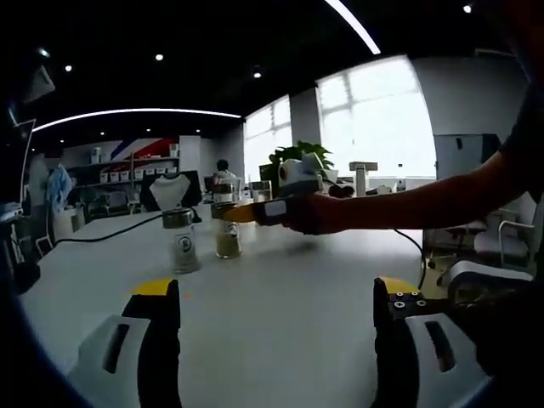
**I need to know: is point 262,138 nearer the camera than point 240,227 is?**
no

**What's the depth of point 172,199 in this frame? Answer in centimeters. Leave out the unit.**
106.1

**How do point 183,174 and point 399,218 compare, which is closer to the camera?**
point 399,218

**Point 227,82 closer than 120 centimeters to the lens?**
no

**Estimate, in the real 3D scene, the distance from point 399,218 to point 183,174. Answer in centimeters. Leave out the unit.**
128.2

